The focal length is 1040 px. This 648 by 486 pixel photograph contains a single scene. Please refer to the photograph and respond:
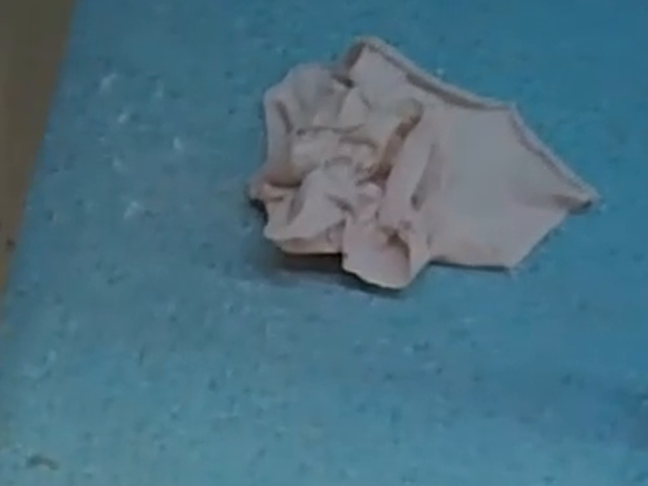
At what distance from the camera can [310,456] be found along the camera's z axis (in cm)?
32.2

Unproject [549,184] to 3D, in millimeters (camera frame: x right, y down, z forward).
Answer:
(77, -21, 376)

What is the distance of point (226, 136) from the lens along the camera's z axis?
378mm

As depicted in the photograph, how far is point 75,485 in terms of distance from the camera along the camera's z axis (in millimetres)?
311

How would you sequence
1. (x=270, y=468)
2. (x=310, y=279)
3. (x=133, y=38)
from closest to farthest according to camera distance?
1. (x=270, y=468)
2. (x=310, y=279)
3. (x=133, y=38)

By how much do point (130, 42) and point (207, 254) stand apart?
0.322 feet

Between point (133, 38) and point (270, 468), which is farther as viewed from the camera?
point (133, 38)

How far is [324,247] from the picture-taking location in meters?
0.339

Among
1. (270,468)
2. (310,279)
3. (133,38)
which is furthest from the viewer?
(133,38)

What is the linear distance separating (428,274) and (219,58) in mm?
115

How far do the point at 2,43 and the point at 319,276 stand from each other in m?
0.131

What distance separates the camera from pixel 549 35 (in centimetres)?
41.3

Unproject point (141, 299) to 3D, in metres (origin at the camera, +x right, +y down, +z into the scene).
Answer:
(-0.061, 0.019, 0.343)

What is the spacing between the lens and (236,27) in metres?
0.403

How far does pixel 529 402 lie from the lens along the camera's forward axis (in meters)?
0.339

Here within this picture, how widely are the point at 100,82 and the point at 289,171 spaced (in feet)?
0.295

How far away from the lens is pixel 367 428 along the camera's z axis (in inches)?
12.94

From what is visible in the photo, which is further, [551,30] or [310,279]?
[551,30]

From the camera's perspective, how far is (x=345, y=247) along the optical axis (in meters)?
0.341

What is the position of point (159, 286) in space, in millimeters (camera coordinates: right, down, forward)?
(-55, 15, 346)

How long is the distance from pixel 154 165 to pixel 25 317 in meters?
0.073

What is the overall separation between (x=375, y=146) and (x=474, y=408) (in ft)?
0.288

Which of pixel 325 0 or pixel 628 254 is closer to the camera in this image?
pixel 628 254
